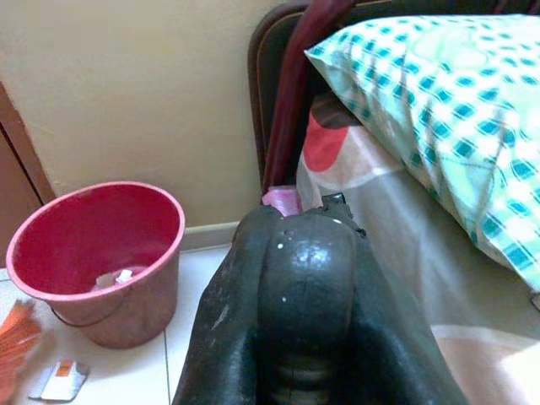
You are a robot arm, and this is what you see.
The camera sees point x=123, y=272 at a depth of 808 millimeters.
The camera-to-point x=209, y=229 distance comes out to 866 millimeters.
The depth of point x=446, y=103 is 327 millimeters.
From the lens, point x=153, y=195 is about 713 millimeters away.
